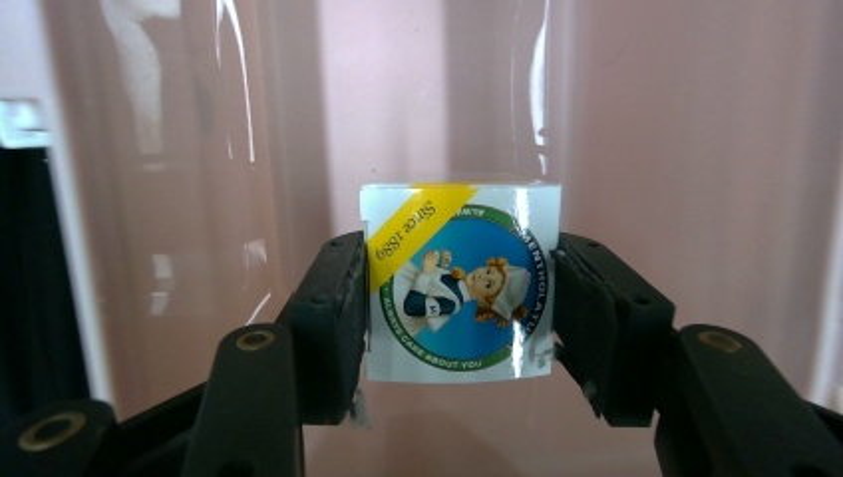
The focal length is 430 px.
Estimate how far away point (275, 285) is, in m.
0.215
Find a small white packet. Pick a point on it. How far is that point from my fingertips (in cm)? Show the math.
Where the fingertips would meet: pixel (454, 263), depth ≈ 11.2 cm
Small white packet: pixel (460, 237), depth ≈ 9.4 cm
Forward = object depth − fingertip depth = 9.4 − 11.2 = -1.8 cm
Right of the fingertips ≈ 0.0 cm
Down from the fingertips ≈ -0.7 cm
Total distance = √(forward² + right² + down²) = √((-1.8)² + 0.0² + (-0.7)²) = 1.9 cm
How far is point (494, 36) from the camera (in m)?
0.200
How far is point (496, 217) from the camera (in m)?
0.093
